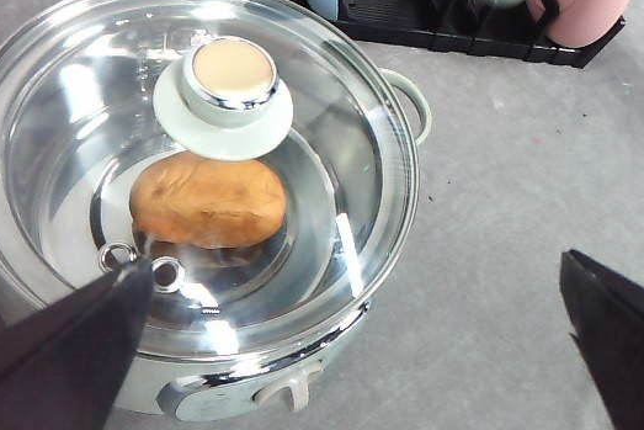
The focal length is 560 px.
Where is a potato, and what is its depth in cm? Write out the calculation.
Position in the image: (189, 198)
Opposite edges: (130, 191), (284, 211)
Apparent size = √((284 - 130)² + (211 - 191)²) = 155 px
Physical size ≈ 9.4 cm
Distance from the camera = focal length × physical size / apparent size = 560 × 9.4 / 155 = 34.0 cm
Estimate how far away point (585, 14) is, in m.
0.584
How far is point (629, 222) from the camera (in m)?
0.578
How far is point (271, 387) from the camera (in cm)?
28.9
